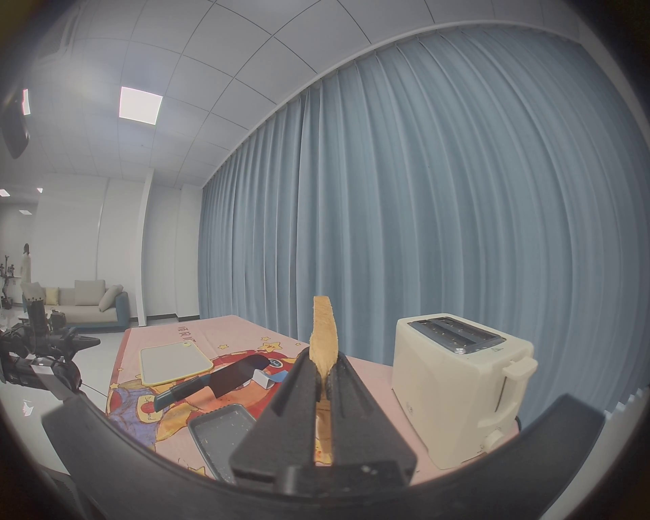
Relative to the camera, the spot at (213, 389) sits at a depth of 26 cm.
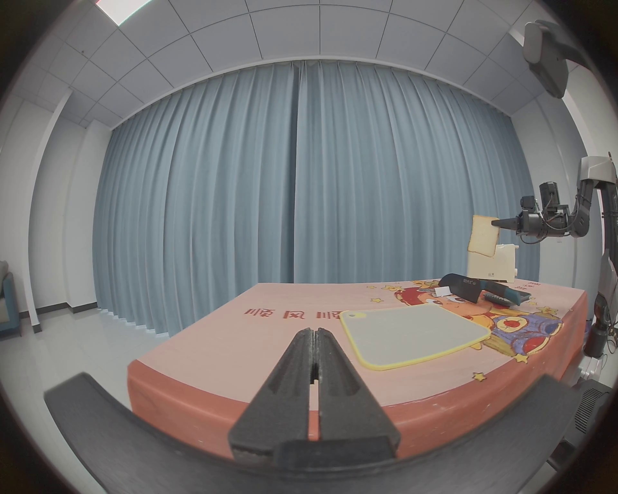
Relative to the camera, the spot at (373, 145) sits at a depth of 114 cm.
